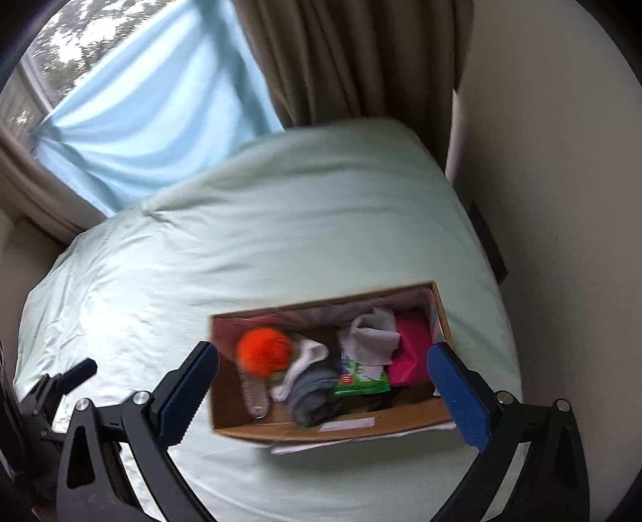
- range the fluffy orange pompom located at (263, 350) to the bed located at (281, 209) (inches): 12.8
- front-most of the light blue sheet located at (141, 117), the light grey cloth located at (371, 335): light grey cloth
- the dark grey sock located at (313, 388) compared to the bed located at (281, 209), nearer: dark grey sock
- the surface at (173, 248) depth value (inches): 22.4
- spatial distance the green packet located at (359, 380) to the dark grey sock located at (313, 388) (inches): 2.4
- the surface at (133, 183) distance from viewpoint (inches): 35.2
